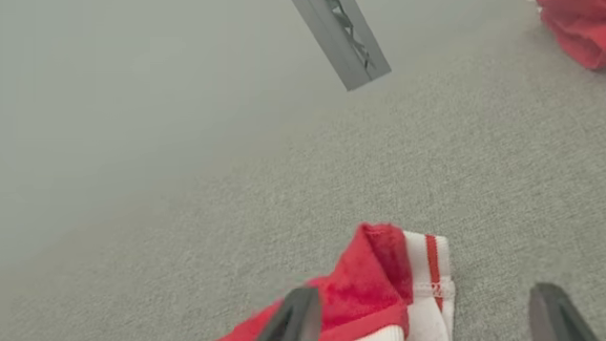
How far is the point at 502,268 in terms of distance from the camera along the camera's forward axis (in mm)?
175

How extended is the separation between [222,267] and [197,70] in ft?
1.628

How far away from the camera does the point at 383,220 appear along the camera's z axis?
0.237 metres

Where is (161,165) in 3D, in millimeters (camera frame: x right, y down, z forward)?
(-202, -5, 827)

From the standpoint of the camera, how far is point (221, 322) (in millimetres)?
246

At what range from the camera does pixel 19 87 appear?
77.9 cm

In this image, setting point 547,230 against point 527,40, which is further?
point 527,40

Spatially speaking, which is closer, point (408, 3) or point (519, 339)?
point (519, 339)

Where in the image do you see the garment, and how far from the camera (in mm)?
(368, 276), 173 mm

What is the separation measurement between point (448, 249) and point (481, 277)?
2.2 centimetres

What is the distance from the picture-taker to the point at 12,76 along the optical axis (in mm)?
772

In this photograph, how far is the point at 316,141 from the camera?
360 millimetres

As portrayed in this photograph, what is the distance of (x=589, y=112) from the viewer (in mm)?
215

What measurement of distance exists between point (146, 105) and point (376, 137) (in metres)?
0.533

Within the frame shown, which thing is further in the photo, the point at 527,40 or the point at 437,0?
the point at 437,0

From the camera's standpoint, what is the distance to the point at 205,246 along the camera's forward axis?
321mm

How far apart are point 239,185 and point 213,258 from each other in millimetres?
77

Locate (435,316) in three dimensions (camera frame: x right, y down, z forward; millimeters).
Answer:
(45, 50, 169)
